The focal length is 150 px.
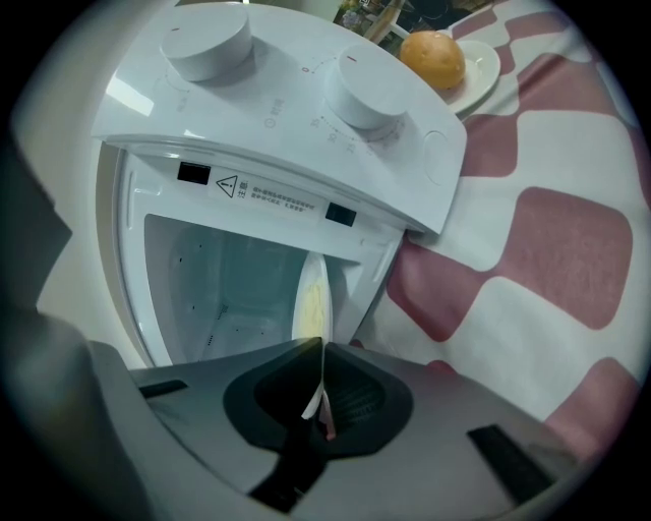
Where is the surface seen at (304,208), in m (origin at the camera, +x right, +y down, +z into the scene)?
(-0.012, -0.036, 0.101)

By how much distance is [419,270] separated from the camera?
0.130 metres

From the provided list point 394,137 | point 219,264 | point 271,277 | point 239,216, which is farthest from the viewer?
point 271,277

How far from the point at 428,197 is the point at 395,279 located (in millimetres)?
93

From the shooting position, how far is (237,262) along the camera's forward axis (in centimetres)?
35.1

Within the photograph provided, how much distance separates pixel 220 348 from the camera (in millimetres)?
272

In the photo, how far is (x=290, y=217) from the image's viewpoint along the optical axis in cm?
10.1

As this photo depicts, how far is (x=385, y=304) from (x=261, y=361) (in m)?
0.139

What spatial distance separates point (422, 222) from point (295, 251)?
0.313m

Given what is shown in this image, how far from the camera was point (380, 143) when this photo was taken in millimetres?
64

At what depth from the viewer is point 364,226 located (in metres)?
0.120

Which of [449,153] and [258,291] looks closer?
[449,153]

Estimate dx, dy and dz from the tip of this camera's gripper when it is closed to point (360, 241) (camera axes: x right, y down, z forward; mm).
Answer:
(39, -69, 18)

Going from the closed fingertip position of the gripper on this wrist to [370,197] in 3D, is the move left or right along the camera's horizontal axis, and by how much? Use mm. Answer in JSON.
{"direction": "right", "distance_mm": 33}

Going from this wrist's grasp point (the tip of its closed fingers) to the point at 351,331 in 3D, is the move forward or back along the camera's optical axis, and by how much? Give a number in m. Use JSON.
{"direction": "forward", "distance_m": 0.064}

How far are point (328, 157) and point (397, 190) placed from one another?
44 mm

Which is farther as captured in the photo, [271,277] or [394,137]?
[271,277]

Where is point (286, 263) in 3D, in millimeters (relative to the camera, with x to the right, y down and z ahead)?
(-92, 5, 384)

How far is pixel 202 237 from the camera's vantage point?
226mm

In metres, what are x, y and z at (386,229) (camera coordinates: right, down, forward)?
(0.056, -0.028, 0.127)

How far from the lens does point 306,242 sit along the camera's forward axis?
112 millimetres

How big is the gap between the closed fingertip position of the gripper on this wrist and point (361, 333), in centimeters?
10.6

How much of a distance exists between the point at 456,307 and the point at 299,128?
0.150 meters

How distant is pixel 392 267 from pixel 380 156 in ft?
0.400

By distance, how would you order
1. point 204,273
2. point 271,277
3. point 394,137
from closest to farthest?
1. point 394,137
2. point 204,273
3. point 271,277

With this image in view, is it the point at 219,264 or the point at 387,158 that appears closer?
the point at 387,158

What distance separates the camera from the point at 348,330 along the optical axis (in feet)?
0.551
